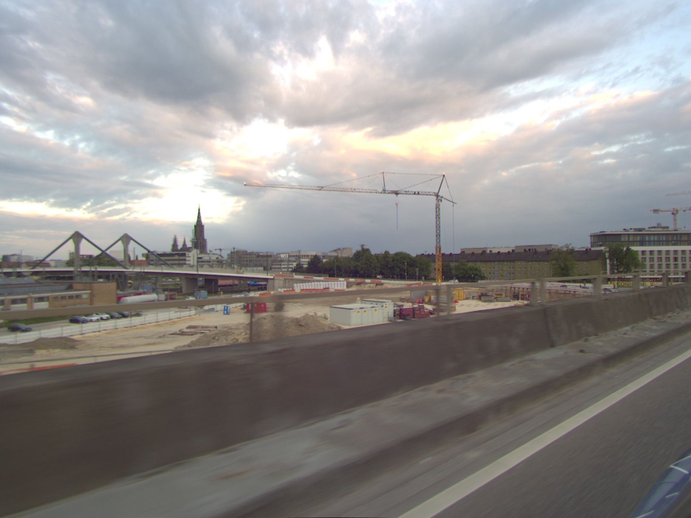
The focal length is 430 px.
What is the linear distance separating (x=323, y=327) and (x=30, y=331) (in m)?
56.6

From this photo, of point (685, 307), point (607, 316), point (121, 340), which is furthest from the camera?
point (121, 340)

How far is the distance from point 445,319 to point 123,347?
50.3m

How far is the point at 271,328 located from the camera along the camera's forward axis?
47727 millimetres

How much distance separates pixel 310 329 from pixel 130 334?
4631cm

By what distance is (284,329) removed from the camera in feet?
154

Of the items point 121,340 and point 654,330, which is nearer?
point 654,330

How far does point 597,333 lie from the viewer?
23.8 ft

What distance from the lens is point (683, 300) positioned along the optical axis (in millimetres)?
11096

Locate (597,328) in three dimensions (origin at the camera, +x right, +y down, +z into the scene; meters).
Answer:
(4.32, 1.15, 7.43)

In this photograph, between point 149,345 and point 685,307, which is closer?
point 685,307

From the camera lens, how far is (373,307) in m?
74.1

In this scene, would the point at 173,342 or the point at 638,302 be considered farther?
the point at 173,342

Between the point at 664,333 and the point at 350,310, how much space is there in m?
64.4

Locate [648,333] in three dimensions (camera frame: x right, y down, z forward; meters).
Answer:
(5.20, 1.23, 7.46)

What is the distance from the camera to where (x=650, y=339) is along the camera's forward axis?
23.1ft

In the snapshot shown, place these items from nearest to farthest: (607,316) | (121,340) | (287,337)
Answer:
(607,316), (287,337), (121,340)

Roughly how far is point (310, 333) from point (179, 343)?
74.3 feet

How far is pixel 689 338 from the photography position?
26.4ft

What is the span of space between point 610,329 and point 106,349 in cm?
6117

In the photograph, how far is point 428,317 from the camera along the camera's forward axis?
8019 centimetres

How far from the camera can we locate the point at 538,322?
239 inches

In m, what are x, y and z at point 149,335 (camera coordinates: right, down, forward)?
(-34.51, 13.05, 75.09)
